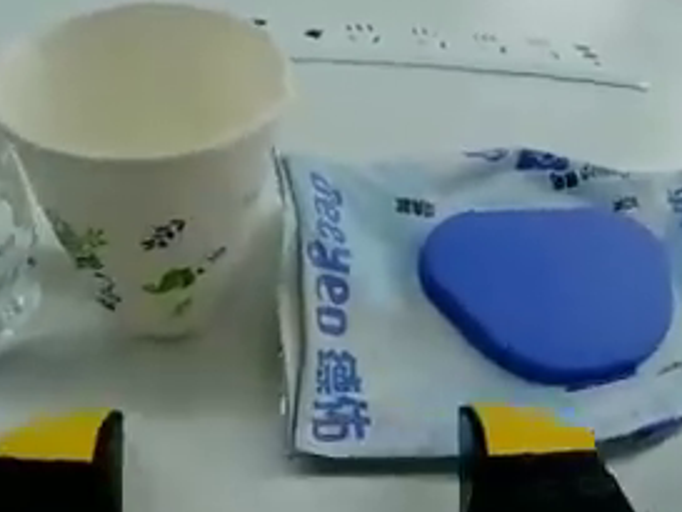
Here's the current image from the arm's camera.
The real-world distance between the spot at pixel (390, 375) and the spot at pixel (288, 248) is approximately 48 mm.
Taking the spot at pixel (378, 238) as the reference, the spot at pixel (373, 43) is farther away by 108 mm.
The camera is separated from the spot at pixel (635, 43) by 363 mm.
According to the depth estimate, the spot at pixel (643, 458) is 151 mm from the camera.
